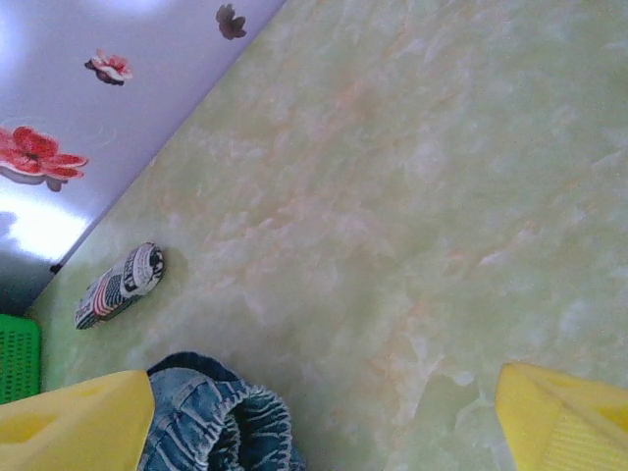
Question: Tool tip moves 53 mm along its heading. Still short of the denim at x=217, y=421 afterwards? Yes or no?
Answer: Yes

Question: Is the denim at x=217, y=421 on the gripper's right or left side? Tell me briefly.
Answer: Relative to the end effector, the denim at x=217, y=421 falls on the left.

